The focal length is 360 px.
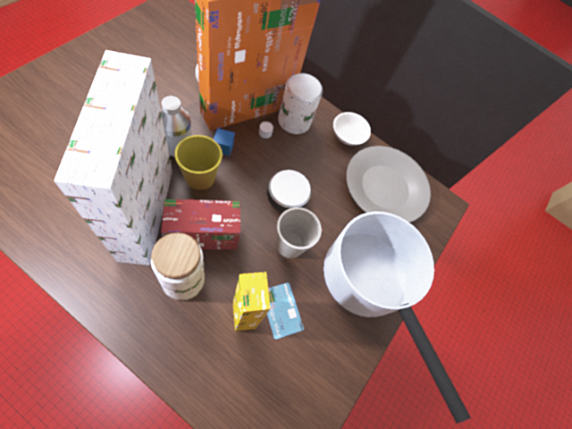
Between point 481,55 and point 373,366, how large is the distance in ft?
2.432

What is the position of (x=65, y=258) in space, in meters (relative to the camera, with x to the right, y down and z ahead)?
(-0.367, 0.074, 0.602)

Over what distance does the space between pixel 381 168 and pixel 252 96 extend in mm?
318

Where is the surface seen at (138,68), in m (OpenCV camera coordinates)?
(-0.185, -0.182, 0.451)

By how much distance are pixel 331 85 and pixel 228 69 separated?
2.073 ft

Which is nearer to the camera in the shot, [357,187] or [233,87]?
[233,87]

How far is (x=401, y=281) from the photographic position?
69.0 cm

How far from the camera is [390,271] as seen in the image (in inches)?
27.38

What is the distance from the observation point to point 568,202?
1641 mm

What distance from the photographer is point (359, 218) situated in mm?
633

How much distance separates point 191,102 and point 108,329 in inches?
18.99

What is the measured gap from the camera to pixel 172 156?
70.6cm

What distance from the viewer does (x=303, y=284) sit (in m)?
0.657

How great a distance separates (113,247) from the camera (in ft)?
1.794

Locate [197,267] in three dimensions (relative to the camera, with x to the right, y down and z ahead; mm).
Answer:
(-124, 74, 503)

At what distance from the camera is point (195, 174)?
627mm

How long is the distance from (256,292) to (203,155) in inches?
13.45

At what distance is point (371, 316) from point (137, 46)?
77.4 centimetres

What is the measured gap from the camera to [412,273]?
67.2 centimetres
